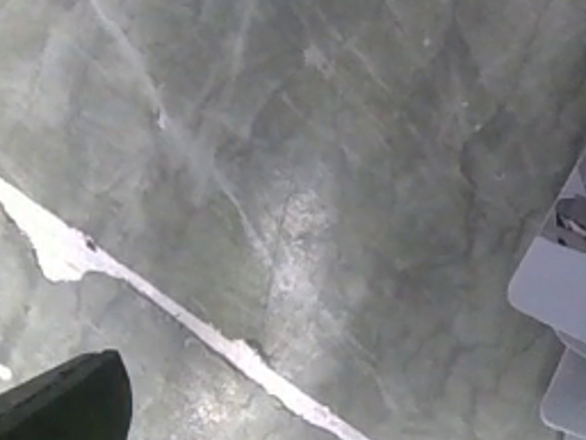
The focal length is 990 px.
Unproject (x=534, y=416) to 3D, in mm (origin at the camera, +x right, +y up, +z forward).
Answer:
(41, -33, 161)

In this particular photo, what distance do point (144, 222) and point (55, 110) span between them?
0.022 metres

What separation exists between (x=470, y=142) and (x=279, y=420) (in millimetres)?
58

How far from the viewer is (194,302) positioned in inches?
6.55

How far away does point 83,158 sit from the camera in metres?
0.163

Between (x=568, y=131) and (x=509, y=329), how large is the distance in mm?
34

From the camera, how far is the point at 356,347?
0.536 feet

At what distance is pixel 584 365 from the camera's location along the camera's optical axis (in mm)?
149

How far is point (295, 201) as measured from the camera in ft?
0.519

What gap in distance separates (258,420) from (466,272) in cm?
4.5

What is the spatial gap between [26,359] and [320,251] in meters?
0.055

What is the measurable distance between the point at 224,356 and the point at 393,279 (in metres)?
0.032

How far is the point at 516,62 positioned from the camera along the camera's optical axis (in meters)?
0.145

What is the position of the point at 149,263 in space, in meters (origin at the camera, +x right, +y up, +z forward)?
(-0.023, -0.007, 0.166)

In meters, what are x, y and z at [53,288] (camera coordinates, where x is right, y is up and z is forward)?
(-0.039, -0.012, 0.170)

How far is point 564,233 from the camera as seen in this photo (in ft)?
0.476

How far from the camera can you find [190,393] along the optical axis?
0.563 feet

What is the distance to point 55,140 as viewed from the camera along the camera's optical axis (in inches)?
6.40
